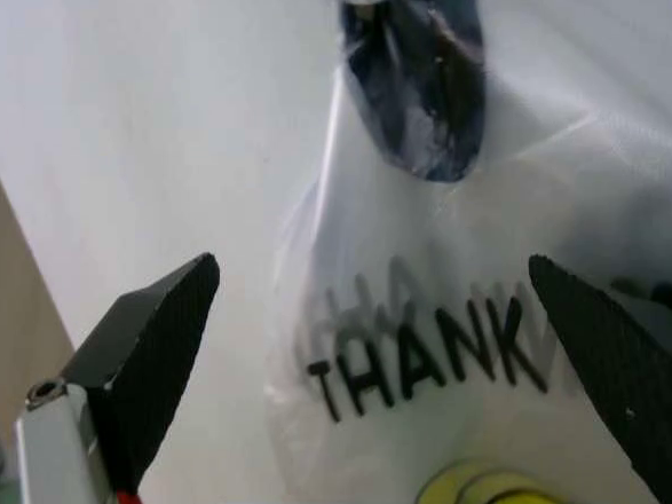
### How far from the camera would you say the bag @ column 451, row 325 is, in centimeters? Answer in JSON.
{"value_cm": 18}

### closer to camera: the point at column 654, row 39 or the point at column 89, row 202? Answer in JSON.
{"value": "point at column 654, row 39"}

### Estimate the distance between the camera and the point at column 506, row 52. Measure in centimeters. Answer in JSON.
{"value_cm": 13}

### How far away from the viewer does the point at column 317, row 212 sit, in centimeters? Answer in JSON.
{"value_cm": 20}

